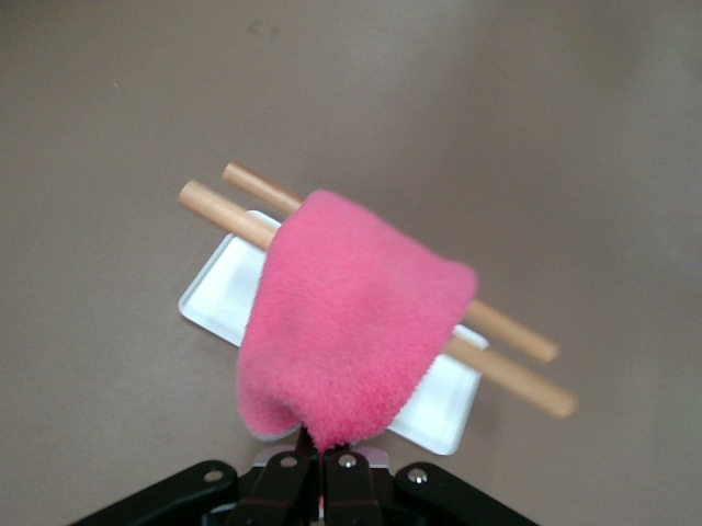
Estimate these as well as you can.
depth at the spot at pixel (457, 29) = 53.4 cm.
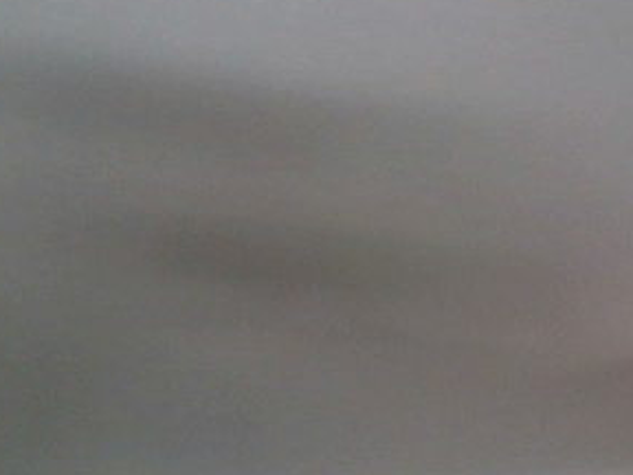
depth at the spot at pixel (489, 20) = 47.6 cm.
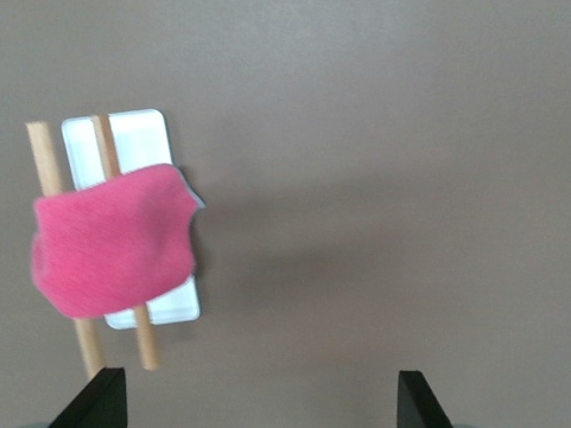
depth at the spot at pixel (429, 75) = 47.7 cm.
